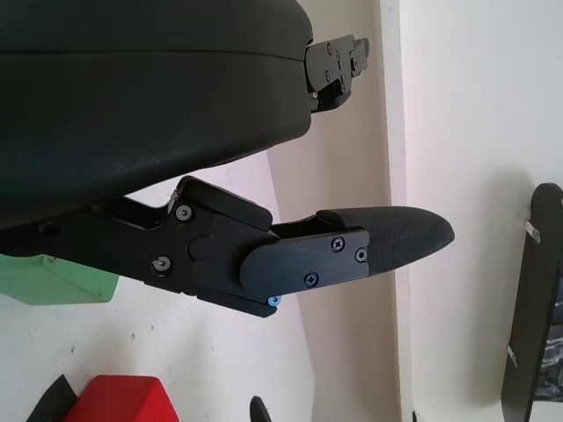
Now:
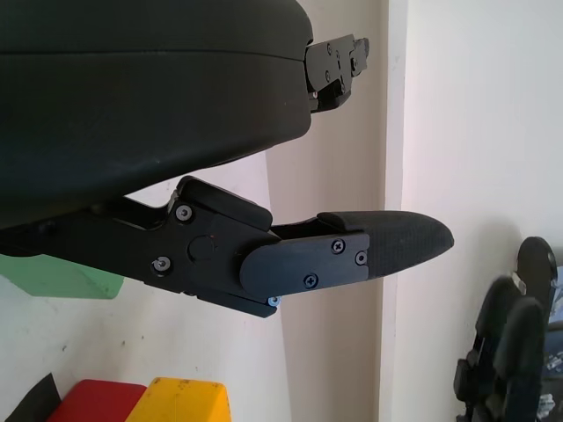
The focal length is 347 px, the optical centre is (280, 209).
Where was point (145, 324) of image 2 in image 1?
[153, 314]
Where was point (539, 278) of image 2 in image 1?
[553, 225]
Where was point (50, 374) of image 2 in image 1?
[62, 376]
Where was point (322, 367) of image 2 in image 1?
[339, 329]
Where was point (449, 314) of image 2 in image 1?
[461, 268]
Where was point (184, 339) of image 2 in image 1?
[195, 322]
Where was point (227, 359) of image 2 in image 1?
[242, 334]
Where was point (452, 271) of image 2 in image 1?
[463, 225]
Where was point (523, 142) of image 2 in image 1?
[532, 85]
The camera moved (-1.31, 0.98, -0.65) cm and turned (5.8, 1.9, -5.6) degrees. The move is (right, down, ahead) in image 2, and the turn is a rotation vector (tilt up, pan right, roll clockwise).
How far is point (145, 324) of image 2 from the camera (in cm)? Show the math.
Same point in image 1: (153, 314)
Lens distortion: small
Corrected for the turn = (153, 314) rotated by (-5.8, -1.9, 5.6) degrees = (123, 341)
Disparity in x = 123 - 145 = -22 px
Pixels from centre = 123 - 280 = -157 px
Depth = (focal length * move right - pixels from centre * move ahead) / disparity = (347 * (-1.31) - (-157) * (-0.65)) / (-22) = (-454.57 - 102.05) / (-22) = -556.62 / (-22) = 25.3 cm
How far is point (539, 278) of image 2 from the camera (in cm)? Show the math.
Same point in image 1: (553, 225)
Lens distortion: small
Corrected for the turn = (553, 225) rotated by (-5.8, -1.9, 5.6) degrees = (534, 285)
Disparity in y = 285 - 278 = 7 px, too small to triangulate
Depth ~ 57.0 cm
